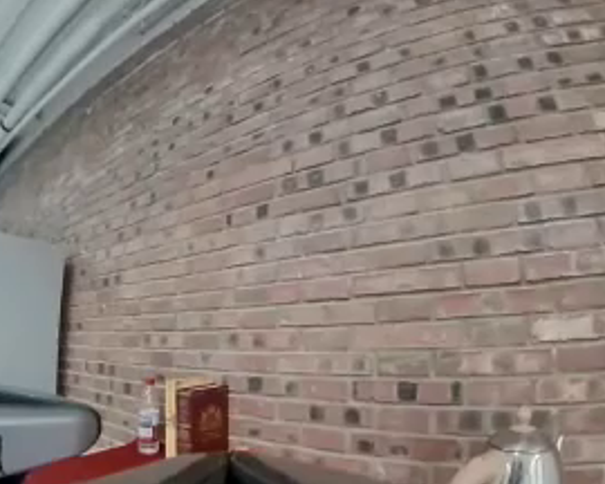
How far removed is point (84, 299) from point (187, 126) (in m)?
0.824

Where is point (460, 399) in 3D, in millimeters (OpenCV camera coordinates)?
(326, 302, 623)

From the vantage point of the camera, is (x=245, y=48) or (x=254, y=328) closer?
(x=254, y=328)

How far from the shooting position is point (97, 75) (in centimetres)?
160.9

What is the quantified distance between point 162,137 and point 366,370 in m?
1.072

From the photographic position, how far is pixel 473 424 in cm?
59.9

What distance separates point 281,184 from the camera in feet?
3.027

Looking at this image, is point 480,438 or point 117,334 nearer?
point 480,438

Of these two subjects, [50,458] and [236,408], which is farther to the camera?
[236,408]

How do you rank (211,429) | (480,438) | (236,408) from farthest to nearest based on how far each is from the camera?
(236,408) → (211,429) → (480,438)

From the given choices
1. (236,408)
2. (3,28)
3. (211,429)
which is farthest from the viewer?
(3,28)

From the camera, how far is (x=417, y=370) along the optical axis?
26.45 inches

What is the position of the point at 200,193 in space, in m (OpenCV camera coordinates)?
(-0.318, -0.159, 1.045)

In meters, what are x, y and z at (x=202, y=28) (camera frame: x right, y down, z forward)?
(-0.373, -0.900, 1.274)

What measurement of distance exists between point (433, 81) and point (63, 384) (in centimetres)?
172.3

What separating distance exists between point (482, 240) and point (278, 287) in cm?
47.6

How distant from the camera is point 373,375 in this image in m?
0.704

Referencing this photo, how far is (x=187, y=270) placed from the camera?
996 mm

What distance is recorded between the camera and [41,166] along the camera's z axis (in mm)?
1735

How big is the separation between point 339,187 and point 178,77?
882 mm

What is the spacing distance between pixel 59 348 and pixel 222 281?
0.986 metres

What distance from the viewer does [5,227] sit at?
73.50 inches

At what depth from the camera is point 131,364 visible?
1.010m
